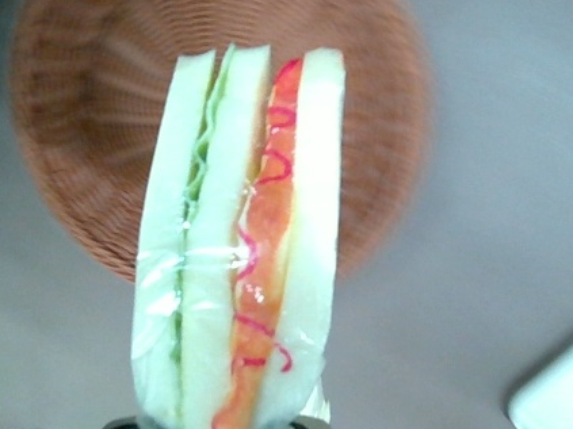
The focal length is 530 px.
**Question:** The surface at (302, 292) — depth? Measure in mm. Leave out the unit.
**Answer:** 122

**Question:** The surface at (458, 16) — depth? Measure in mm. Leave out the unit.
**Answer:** 377

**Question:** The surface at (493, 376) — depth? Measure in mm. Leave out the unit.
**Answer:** 480

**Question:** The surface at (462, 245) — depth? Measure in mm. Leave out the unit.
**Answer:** 438

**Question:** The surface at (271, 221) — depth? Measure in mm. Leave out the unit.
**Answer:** 127

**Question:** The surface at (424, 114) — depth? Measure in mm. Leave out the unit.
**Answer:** 357

